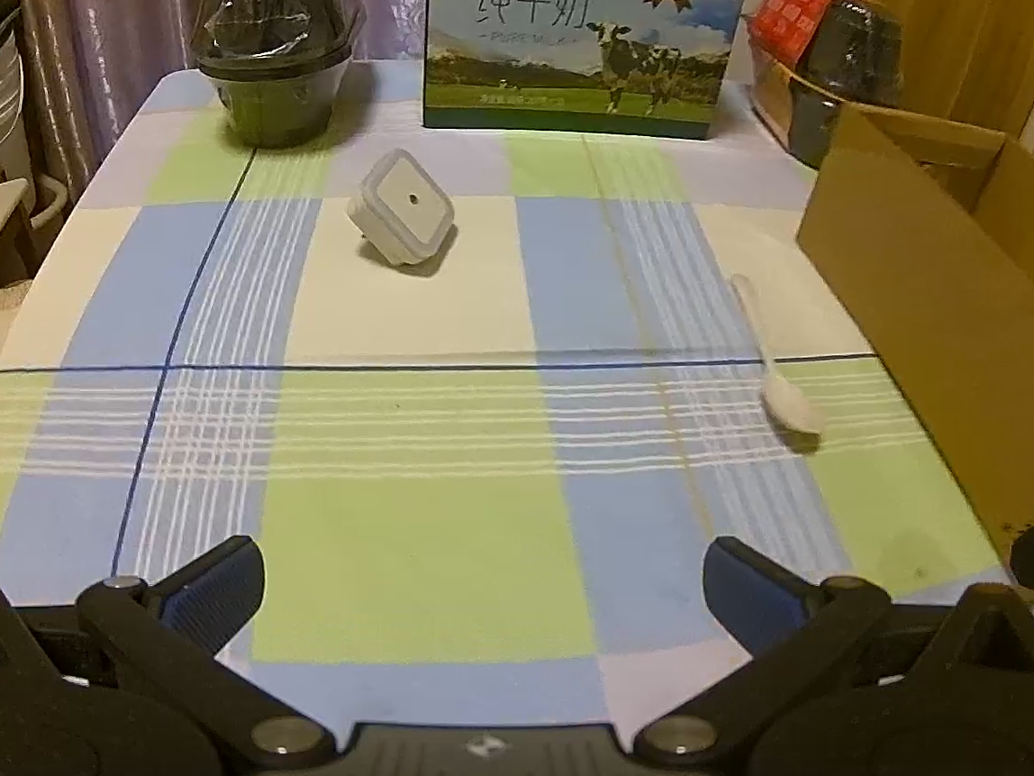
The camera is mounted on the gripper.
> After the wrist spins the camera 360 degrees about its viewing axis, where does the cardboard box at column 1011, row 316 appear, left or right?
Right
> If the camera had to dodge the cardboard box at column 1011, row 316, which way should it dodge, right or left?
Left
